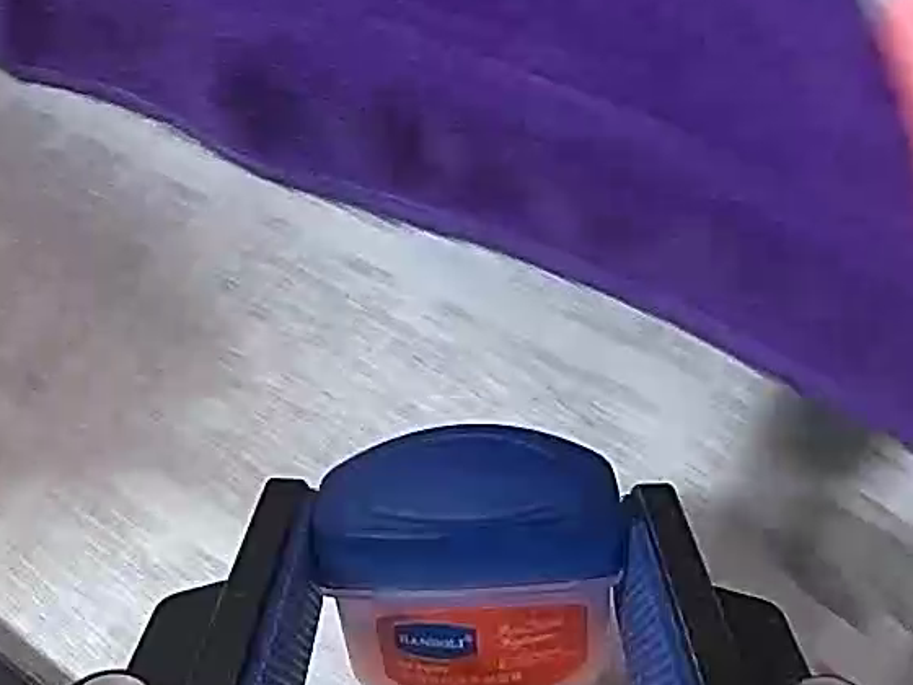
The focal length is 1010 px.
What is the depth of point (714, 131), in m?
0.174
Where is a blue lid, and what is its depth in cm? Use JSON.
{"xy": [445, 503], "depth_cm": 10.9}
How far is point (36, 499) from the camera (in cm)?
14.8
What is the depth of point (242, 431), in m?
0.154
